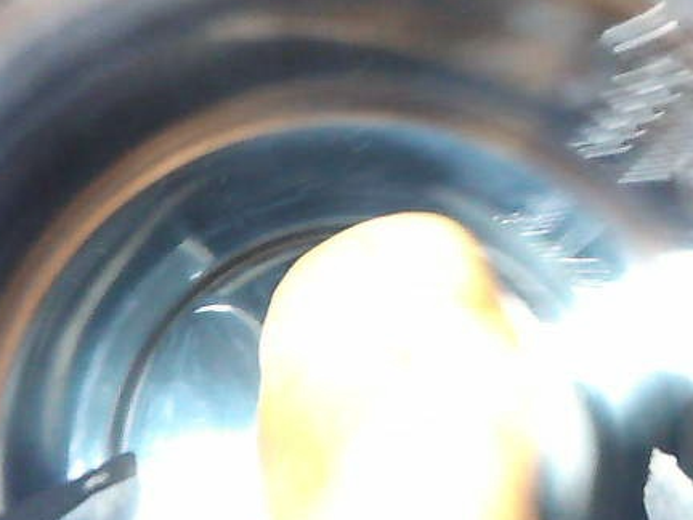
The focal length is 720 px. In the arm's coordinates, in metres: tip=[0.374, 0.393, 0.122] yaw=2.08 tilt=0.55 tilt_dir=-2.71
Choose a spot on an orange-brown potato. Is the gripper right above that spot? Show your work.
Orange-brown potato: pixel (395, 430)
Where the gripper would land: (396, 471)
Offset right in the picture ≈ -0.001 m
Offset up in the picture ≈ 0.007 m
Picture right, in the arm's axes = (cos(yaw), sin(yaw)) = (cos(2.08), sin(2.08)) = (-0.487, 0.873)
Picture up, in the arm's axes = (-sin(yaw), cos(yaw)) = (-0.873, -0.487)
Move = offset right * picture right + offset up * picture up = -0.001 * (-0.487, 0.873) + 0.007 * (-0.873, -0.487) = (-0.006, -0.004) m
Goal = tip + move = (0.374, 0.393) + (-0.006, -0.004) = (0.368, 0.389) m
Distance to move = sqrt((-0.006)^2 + (-0.004)^2) = 0.007 m
Lined up (within 0.02 m)? 0.007 < 0.02, so yes
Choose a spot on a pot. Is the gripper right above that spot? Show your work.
Pot: pixel (48, 270)
Where the gripper would land: (396, 471)
Offset right in the picture ≈ -0.084 m
Offset up in the picture ≈ 0.047 m
Picture right, in the arm's axes = (cos(yaw), sin(yaw)) = (cos(2.08), sin(2.08)) = (-0.487, 0.873)
Picture up, in the arm's axes = (-sin(yaw), cos(yaw)) = (-0.873, -0.487)
Move = offset right * picture right + offset up * picture up = -0.084 * (-0.487, 0.873) + 0.047 * (-0.873, -0.487) = (0.000, -0.096) m
Goal = tip + move = (0.374, 0.393) + (0.000, -0.096) = (0.374, 0.297) m
Distance to move = sqrt(0.000^2 + (-0.096)^2) = 0.096 m
Lined up (within 0.02 m)? 0.096 >= 0.02, so no
